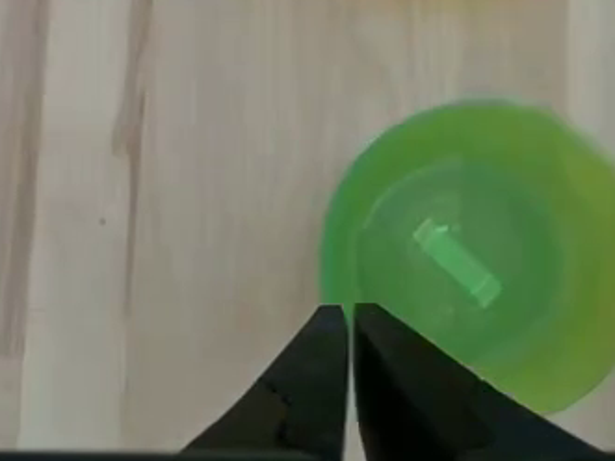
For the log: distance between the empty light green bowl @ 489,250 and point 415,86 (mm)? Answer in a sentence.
They're about 79 millimeters apart.

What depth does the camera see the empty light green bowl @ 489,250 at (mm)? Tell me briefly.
Approximately 262 millimeters.

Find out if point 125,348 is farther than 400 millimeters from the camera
no

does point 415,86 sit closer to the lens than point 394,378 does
no

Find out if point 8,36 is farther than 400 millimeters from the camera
no

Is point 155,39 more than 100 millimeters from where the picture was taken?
yes

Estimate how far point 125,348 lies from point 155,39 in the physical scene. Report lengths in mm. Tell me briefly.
Roughly 140 millimeters.

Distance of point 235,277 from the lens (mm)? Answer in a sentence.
That's 265 millimeters.

